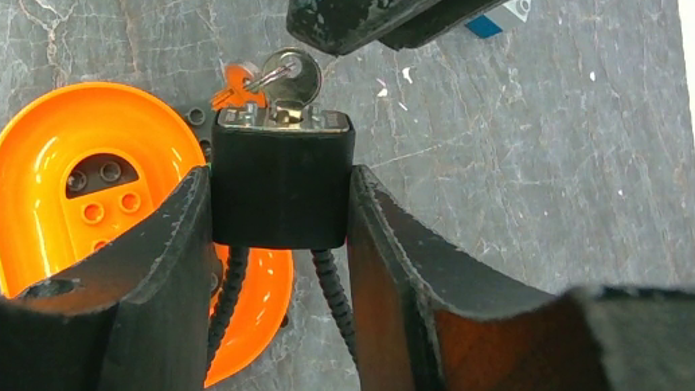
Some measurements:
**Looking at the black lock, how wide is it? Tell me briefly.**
It measures about 3.2 cm.

